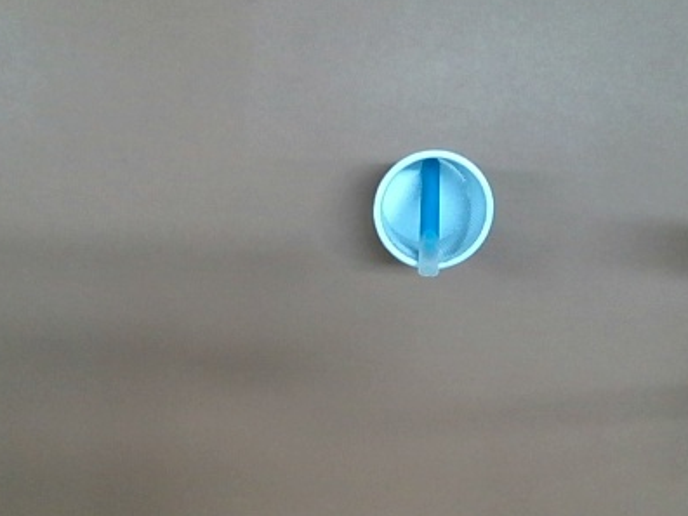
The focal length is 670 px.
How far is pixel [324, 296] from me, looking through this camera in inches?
The camera depth at pixel [324, 296] is 24.6 in.
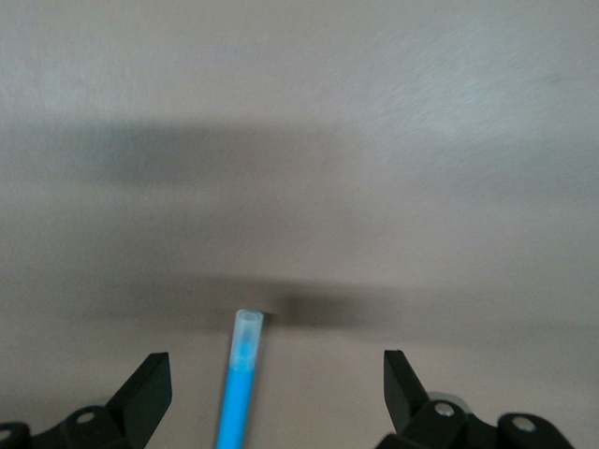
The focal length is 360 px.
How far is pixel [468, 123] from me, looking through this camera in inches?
The camera depth at pixel [468, 123] is 7.2 in.
